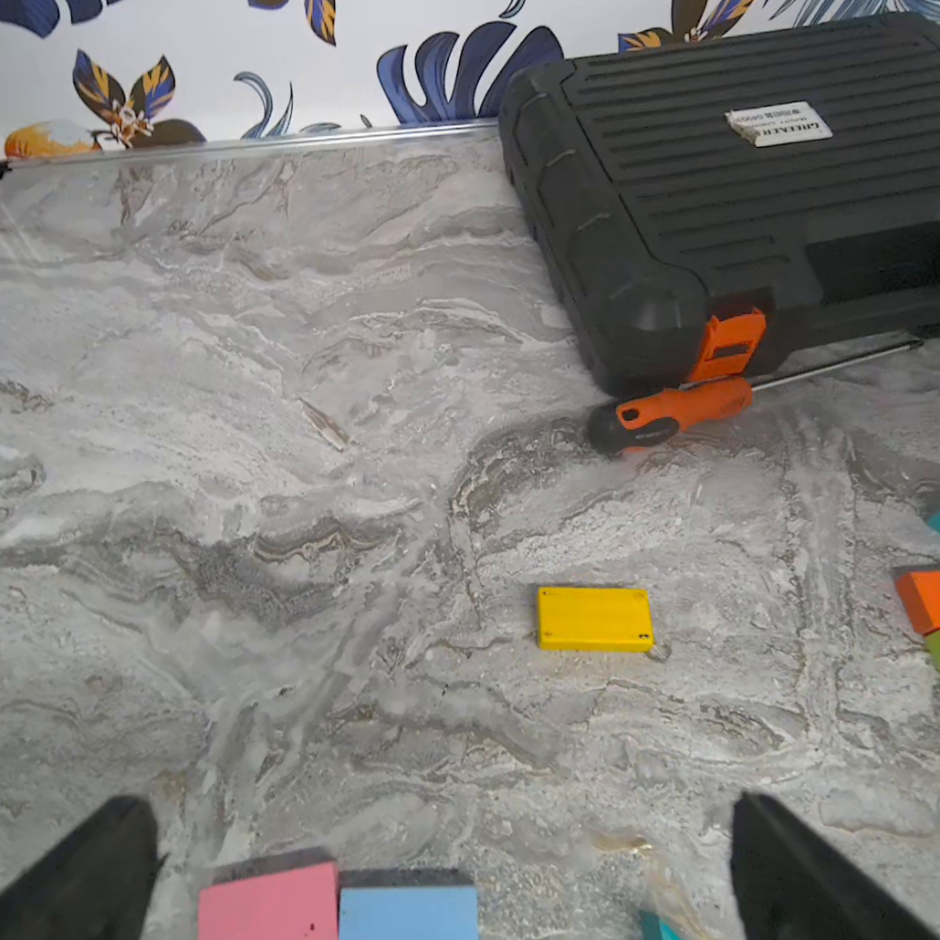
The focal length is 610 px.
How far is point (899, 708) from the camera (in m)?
0.32
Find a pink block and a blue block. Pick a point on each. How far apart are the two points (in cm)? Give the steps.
Pink block: at (276, 913), depth ≈ 27.1 cm
Blue block: at (404, 928), depth ≈ 26.5 cm
Difference across the image ≈ 5.7 cm
Depth difference = 27.1 − 26.5 = 0.6 cm
Straight-line distance = √(difference across the image² + depth difference²) = √(5.7² + 0.6²) = 5.7 cm
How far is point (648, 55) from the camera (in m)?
0.48
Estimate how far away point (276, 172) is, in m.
0.55
